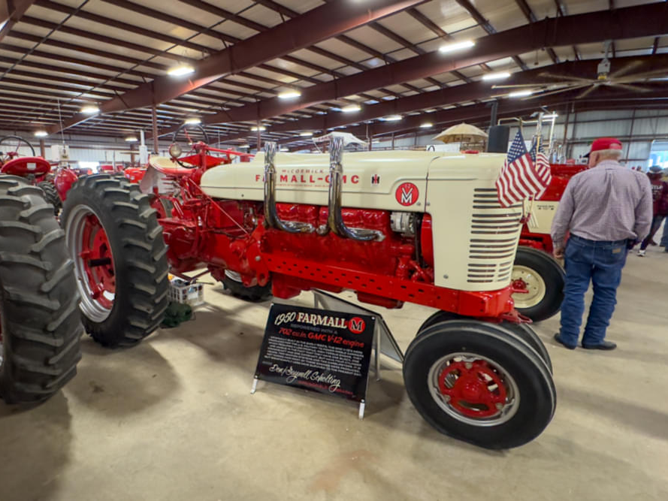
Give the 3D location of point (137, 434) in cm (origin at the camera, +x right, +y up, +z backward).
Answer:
(-101, -95, -196)

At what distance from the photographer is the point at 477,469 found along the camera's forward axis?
1.76 metres

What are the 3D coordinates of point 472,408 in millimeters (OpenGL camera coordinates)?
(719, -824, -1963)

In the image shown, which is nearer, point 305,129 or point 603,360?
point 603,360

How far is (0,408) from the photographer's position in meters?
2.11

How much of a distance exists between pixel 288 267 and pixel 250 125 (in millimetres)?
18497

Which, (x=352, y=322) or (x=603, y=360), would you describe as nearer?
(x=352, y=322)

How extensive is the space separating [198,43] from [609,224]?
8.99 m

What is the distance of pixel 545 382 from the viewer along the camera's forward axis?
1714 millimetres

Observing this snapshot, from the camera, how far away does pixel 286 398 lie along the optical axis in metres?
2.30

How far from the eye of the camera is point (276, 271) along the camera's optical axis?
254 cm

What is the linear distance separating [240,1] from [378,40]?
3.32 m

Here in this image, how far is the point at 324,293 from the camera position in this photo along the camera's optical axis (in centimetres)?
262

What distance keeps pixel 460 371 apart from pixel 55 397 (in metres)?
2.30

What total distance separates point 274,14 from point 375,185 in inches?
276

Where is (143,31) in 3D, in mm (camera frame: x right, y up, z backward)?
(-3857, 4433, -7696)

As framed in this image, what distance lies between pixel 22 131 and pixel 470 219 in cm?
2723

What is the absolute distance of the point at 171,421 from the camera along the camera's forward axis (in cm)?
208

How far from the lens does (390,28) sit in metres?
8.01

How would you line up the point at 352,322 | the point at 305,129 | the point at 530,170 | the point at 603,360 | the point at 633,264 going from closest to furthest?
the point at 530,170
the point at 352,322
the point at 603,360
the point at 633,264
the point at 305,129

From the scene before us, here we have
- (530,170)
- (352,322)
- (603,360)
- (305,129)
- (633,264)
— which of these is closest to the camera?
(530,170)

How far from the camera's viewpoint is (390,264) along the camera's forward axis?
7.08ft

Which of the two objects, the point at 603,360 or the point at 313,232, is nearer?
the point at 313,232
